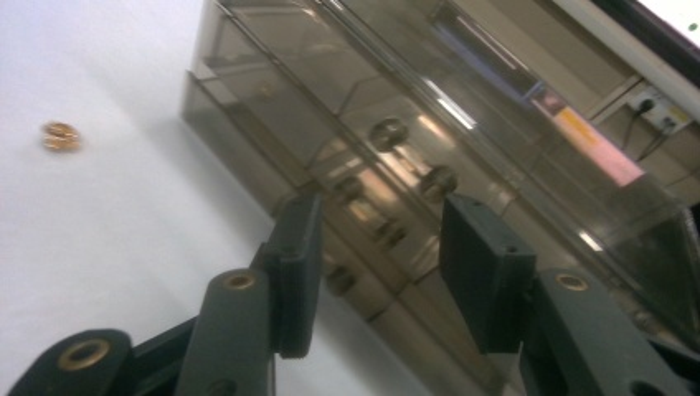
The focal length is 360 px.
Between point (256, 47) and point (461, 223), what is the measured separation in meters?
0.123

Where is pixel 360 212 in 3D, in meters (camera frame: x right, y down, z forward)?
(0.005, 0.006, 0.157)

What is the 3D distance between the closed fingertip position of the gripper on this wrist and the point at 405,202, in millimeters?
36

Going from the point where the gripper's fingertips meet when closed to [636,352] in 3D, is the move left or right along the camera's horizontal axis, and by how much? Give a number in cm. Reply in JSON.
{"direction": "right", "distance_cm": 3.3}

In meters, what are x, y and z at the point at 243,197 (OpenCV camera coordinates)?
(-0.057, 0.000, 0.193)

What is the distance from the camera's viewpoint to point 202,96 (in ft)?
0.611

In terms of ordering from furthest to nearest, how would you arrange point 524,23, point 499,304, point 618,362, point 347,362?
1. point 524,23
2. point 347,362
3. point 499,304
4. point 618,362

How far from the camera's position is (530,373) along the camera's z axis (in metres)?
0.067

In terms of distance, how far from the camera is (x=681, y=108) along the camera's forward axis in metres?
1.005

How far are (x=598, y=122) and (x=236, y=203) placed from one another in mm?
1337

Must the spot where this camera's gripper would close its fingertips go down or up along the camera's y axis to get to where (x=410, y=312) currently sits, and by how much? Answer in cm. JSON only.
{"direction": "down", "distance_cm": 4.4}

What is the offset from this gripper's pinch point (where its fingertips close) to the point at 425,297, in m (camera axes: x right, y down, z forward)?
(0.023, 0.036, 0.041)

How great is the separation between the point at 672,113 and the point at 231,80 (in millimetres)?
1311

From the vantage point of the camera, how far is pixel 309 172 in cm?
16.6

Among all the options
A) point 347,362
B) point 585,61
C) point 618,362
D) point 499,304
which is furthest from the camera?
point 585,61

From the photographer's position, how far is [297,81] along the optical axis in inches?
6.05

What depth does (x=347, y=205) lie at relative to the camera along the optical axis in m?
0.159

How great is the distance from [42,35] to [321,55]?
0.167 m

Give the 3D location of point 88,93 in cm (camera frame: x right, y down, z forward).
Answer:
(-13.7, -5.5, 18.7)

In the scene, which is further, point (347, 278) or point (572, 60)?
point (572, 60)

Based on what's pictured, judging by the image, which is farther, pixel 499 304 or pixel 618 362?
pixel 499 304

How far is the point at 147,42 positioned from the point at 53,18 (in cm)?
4.7

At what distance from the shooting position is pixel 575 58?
118.4cm

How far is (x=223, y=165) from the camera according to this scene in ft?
0.655

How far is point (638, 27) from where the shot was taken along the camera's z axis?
2.477 feet

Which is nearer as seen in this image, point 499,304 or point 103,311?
point 499,304

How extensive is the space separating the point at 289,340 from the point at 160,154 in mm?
152
